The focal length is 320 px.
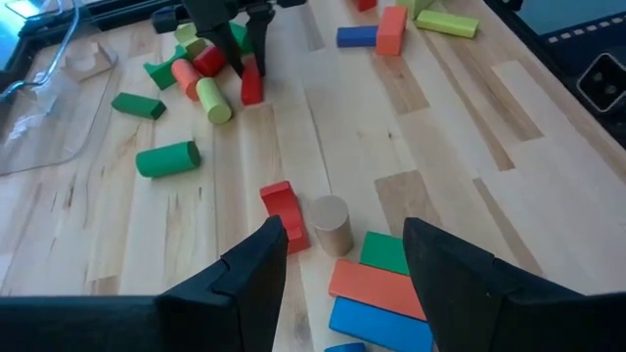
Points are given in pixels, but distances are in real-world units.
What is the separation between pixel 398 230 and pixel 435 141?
109 mm

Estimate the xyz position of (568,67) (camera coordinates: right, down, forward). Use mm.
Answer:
(284, -125, 351)

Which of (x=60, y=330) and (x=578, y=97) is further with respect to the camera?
(x=578, y=97)

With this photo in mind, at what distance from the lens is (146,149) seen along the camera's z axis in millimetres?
395

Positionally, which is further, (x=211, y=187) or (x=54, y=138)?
(x=54, y=138)

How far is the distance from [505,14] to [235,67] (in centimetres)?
36.6

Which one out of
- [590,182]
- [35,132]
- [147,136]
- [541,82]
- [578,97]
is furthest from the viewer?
[35,132]

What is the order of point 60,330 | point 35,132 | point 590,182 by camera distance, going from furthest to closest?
point 35,132 → point 590,182 → point 60,330

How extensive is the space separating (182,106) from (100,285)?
23.7 cm

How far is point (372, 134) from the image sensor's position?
351mm

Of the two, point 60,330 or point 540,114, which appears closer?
point 60,330

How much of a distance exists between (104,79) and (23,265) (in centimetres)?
29.3

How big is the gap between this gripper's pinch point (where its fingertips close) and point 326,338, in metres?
0.18

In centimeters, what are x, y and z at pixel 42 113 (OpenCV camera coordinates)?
(-40.8, -9.8, 46.7)

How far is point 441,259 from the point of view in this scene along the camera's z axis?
0.08 m

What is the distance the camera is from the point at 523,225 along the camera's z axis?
0.27m

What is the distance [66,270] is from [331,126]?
12.51 inches

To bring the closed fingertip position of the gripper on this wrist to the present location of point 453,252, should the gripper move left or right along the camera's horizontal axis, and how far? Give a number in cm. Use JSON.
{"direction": "right", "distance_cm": 2.4}

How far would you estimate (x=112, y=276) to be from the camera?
0.31 m

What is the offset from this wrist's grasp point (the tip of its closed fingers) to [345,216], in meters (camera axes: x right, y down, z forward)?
(0.012, 0.009, 0.129)

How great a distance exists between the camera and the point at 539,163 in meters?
0.30

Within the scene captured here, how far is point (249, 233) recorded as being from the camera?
0.31 metres

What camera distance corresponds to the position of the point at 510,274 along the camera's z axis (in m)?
0.07

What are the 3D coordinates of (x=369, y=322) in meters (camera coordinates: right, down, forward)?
(0.040, 0.108, 0.239)

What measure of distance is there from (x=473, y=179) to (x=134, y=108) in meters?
0.42

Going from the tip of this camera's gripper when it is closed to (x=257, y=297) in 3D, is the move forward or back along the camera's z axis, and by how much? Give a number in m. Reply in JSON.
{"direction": "back", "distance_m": 0.040}

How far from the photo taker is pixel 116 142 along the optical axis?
410mm
